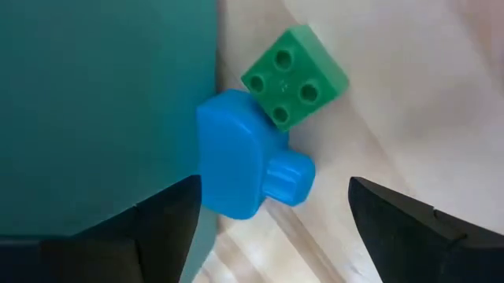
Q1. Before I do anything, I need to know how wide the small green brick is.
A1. 3.5cm

